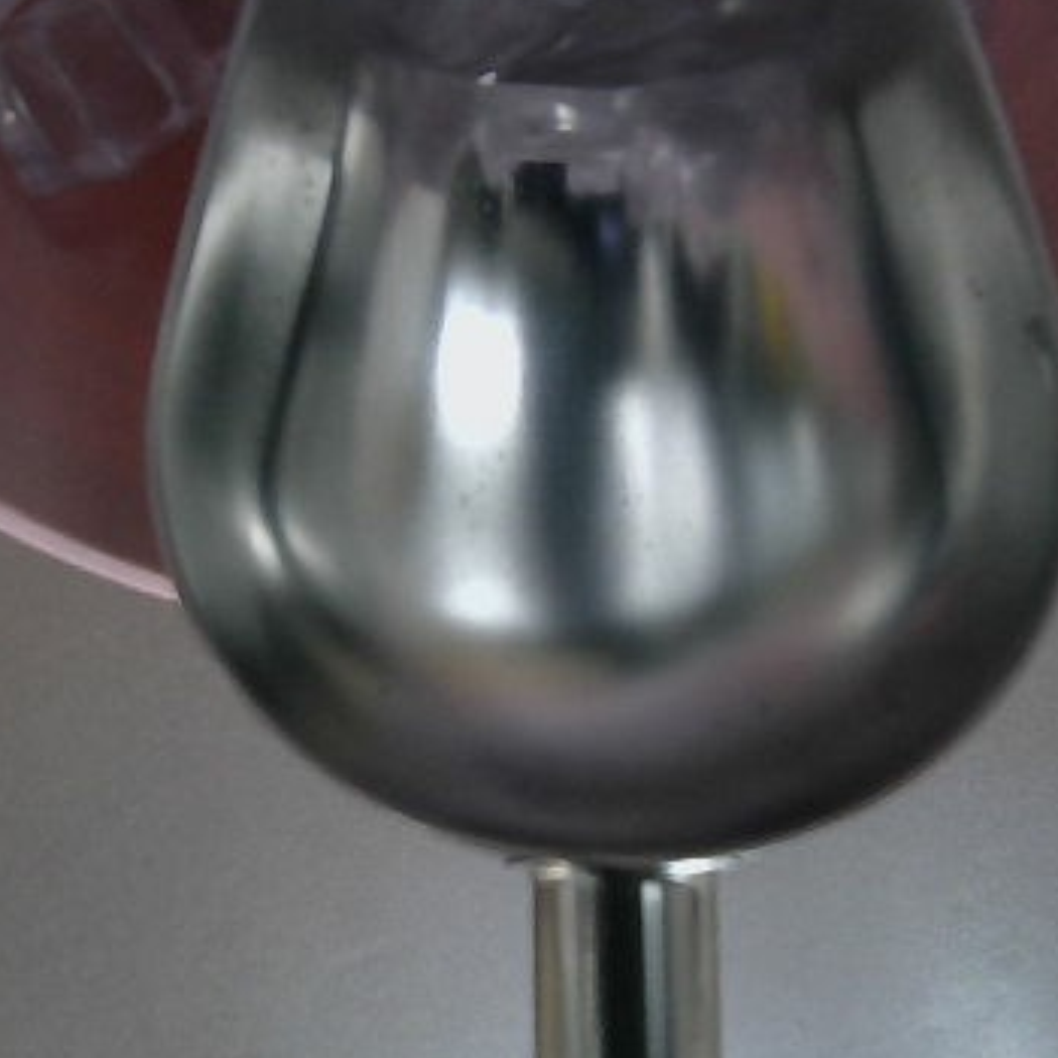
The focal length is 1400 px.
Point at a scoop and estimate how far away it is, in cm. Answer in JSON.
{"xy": [615, 406], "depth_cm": 14.7}
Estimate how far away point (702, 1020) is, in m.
0.113
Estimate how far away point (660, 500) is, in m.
0.144
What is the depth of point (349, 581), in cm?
14.3
